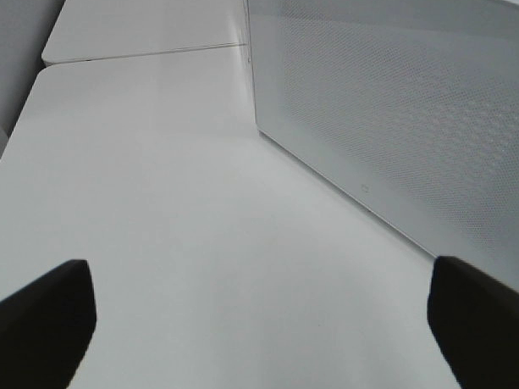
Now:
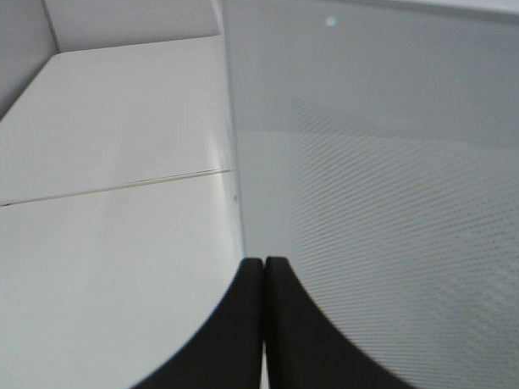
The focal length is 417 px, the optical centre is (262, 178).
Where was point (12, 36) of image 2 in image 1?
out of view
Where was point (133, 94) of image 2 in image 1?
out of view
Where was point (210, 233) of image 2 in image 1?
[230, 83]
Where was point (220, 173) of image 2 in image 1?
[238, 46]
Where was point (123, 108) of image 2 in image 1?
out of view
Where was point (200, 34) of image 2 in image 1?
out of view
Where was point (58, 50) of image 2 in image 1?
out of view
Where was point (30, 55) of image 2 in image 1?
out of view
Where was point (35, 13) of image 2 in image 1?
out of view
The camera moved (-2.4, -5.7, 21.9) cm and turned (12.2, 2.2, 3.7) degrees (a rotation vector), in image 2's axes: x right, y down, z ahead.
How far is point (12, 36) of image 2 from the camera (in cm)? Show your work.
Match in image 1: out of view, so can't triangulate
Depth ~ 77.0 cm
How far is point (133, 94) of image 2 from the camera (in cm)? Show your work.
Match in image 1: out of view, so can't triangulate
Depth ~ 70.2 cm
